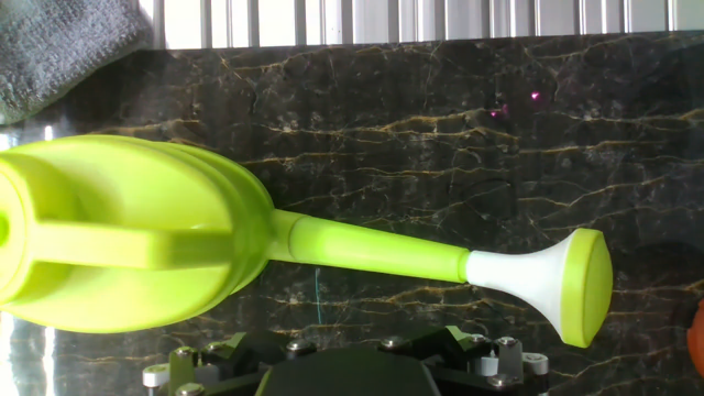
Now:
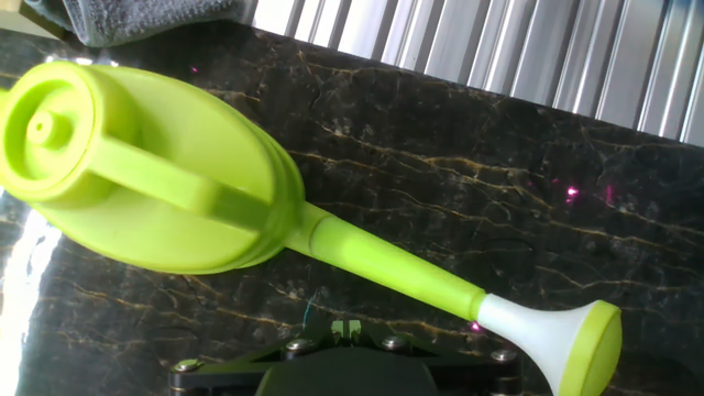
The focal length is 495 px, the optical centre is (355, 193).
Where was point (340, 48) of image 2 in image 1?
[262, 44]
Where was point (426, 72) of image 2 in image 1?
[355, 40]
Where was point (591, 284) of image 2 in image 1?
[576, 200]
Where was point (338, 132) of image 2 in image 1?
[287, 129]
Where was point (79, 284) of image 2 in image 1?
[84, 355]
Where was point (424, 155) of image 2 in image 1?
[378, 125]
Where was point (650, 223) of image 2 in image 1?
[618, 123]
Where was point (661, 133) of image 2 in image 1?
[605, 28]
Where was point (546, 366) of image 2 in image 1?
[543, 309]
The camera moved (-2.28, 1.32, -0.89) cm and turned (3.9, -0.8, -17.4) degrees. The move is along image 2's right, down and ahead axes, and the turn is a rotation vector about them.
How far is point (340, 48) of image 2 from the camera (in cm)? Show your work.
Match in image 1: (262, 44)
Lens distortion: small
Corrected for the turn = (262, 44) rotated by (-3.9, 0.8, 17.4) degrees = (313, 60)
Disparity in x = 313 − 340 = -27 px
Pixels from centre = 313 − 355 = -42 px
Depth = (focal length × move right − pixels from centre × move ahead) / disparity = (495 × (-2.28) − (-42) × (-0.89)) / (-27) = (-1128.6 − 37.38) / (-27) = -1165.98 / (-27) = 43.2 cm
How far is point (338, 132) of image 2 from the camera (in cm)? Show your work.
Match in image 1: (287, 129)
Lens distortion: small
Corrected for the turn = (287, 129) rotated by (-3.9, 0.8, 17.4) degrees = (311, 146)
Disparity in x = 311 − 338 = -27 px
Pixels from centre = 311 − 355 = -44 px
Depth = (focal length × move right − pixels from centre × move ahead) / disparity = (495 × (-2.28) − (-44) × (-0.89)) / (-27) = (-1128.6 − 39.16) / (-27) = -1167.76 / (-27) = 43.3 cm
